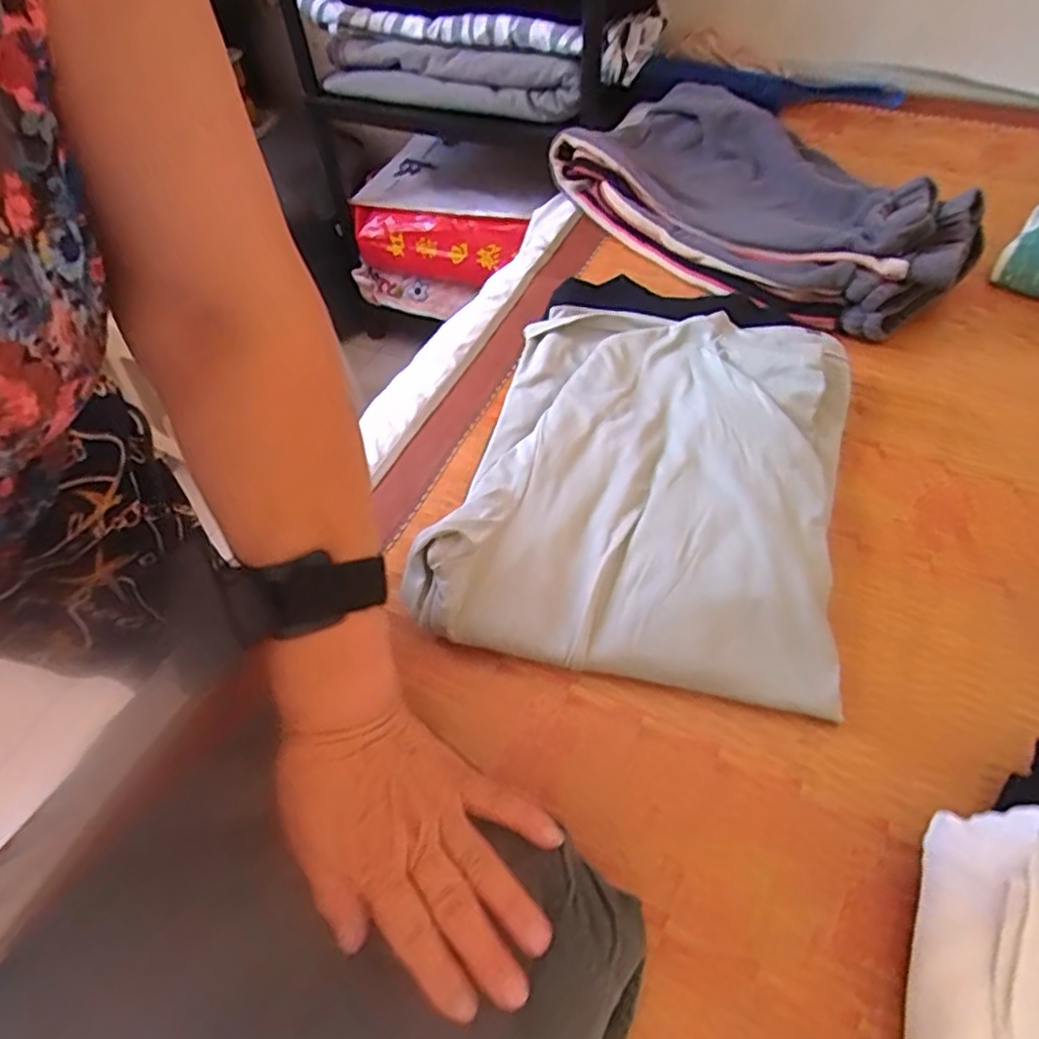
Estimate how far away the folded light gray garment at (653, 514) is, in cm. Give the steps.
Opposite edges: (401, 573), (832, 573)
Physical span: about 32.7 cm
Span in pixels = 832 - 401 = 431 px
Focal length: about 680 px
Distance = focal length * physical span / span in pixels = 680 * 32.7 / 431 = 51.6 cm
